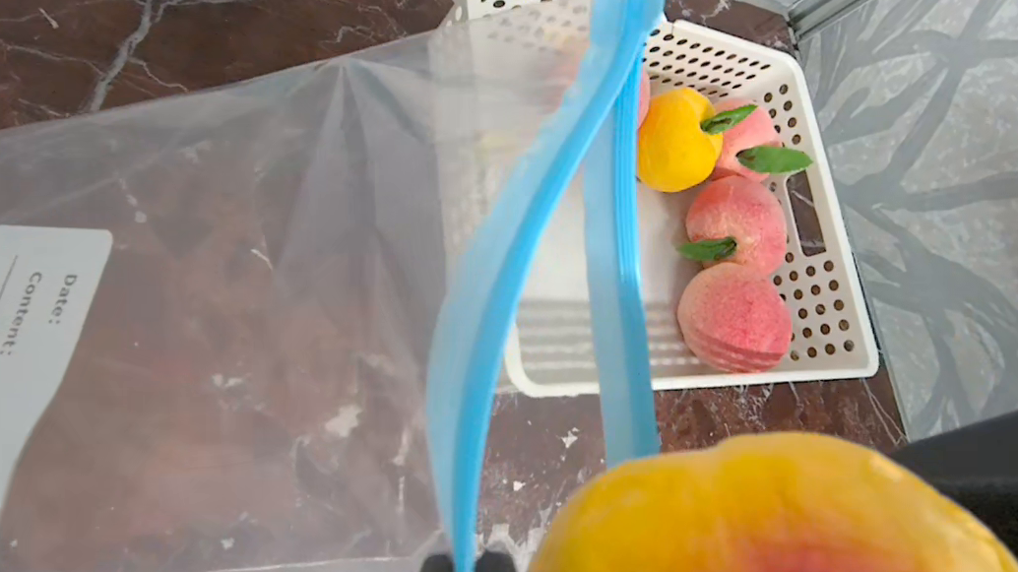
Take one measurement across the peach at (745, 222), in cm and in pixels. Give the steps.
True span ≈ 7.7 cm
Edge pixels: (688, 207), (786, 233)
Apparent span = √((786 - 688)² + (233 - 207)²) = 101 px
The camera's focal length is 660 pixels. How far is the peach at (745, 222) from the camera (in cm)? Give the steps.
Depth = focal length × true span / apparent span = 660 × 7.7 / 101 = 50.3 cm
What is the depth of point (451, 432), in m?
0.101
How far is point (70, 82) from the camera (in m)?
0.351
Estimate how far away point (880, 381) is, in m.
0.643
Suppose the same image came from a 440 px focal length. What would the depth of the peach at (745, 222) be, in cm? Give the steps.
Depth = focal length × true span / apparent span = 440 × 7.7 / 101 = 33.5 cm
